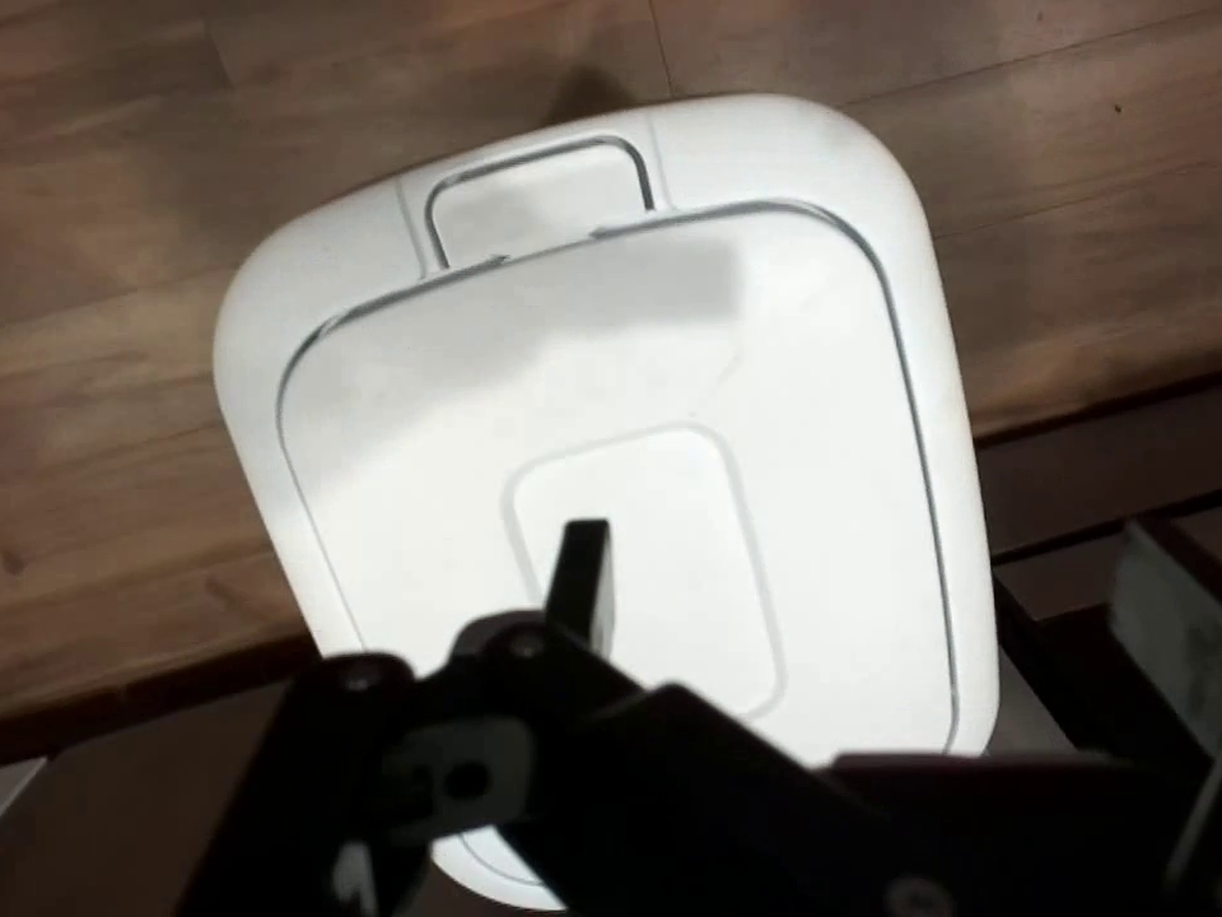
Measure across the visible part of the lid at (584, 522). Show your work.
True size ≈ 25.9 cm
Opposite edges: (330, 567), (919, 464)
Apparent size = √((919 - 330)² + (567 - 464)²) = 598 px
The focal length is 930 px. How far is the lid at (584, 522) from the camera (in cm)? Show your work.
Depth = focal length · true size / apparent size = 930 · 25.9 / 598 = 40.3 cm
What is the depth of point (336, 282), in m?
0.36
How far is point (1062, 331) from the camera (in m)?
1.01
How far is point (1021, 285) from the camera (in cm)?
98.5
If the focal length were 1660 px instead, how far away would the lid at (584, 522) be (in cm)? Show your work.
Depth = focal length · true size / apparent size = 1660 · 25.9 / 598 = 71.9 cm
